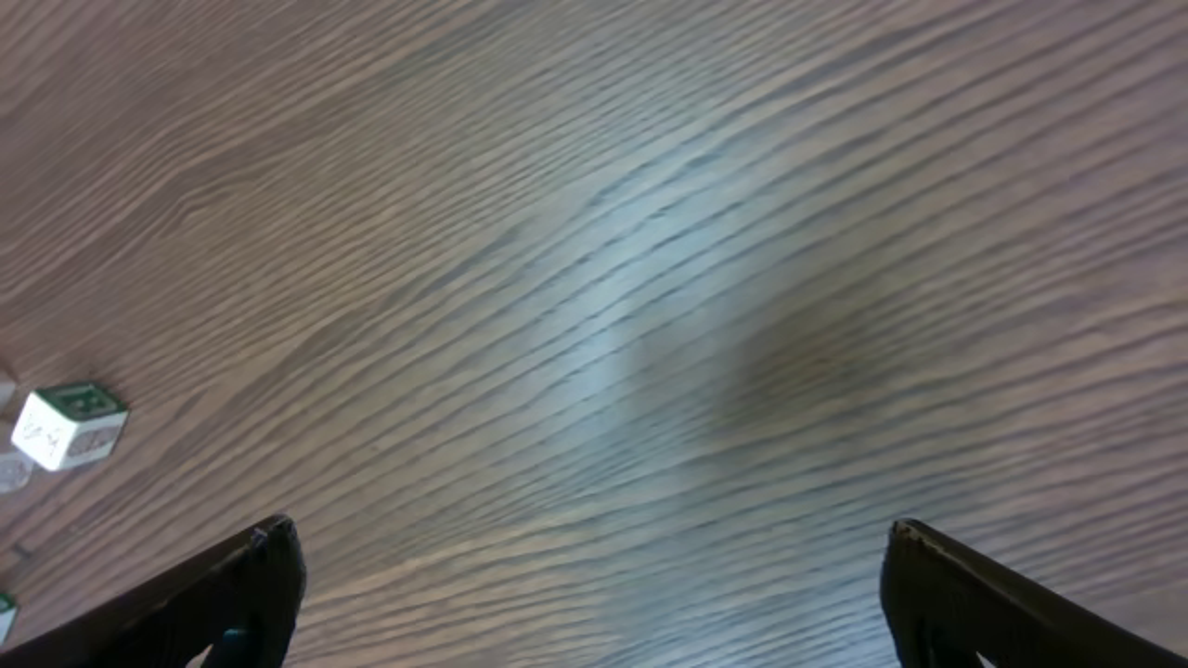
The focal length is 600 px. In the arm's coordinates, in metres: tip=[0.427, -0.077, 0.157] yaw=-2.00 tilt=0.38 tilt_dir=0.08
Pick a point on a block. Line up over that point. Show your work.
Block: pixel (71, 418)
Going straight down, the gripper lands at: (664, 375)
Offset right in the image ≈ -0.286 m
Offset up in the image ≈ -0.030 m
Image right, in the arm's axes = (cos(yaw), sin(yaw)) = (cos(-2.00), sin(-2.00)) = (-0.416, -0.909)
Image up, in the arm's axes = (-sin(yaw), cos(yaw)) = (0.909, -0.416)
Move = offset right × image right + offset up × image up = -0.286 × (-0.416, -0.909) + (-0.030) × (0.909, -0.416) = (0.092, 0.272) m
Goal = tip + move = (0.427, -0.077) + (0.092, 0.272) = (0.519, 0.195) m
Distance to move = √(0.092² + 0.272²) = 0.287 m
Lined up before the move (within 0.02 m)? 0.287 ≥ 0.02, so no
